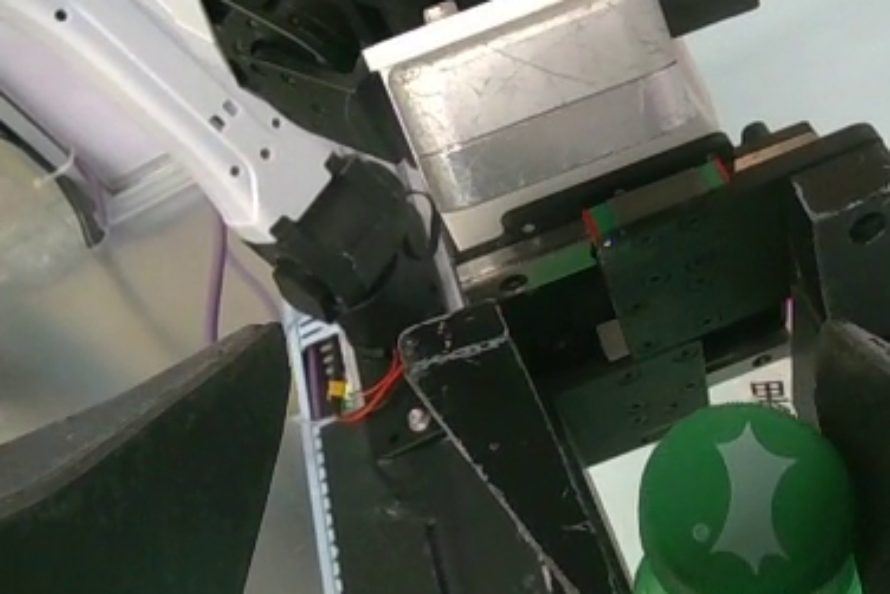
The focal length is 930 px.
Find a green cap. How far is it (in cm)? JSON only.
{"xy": [746, 500], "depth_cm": 12.5}
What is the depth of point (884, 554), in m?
0.119
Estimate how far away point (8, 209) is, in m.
0.766
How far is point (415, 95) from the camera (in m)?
0.134
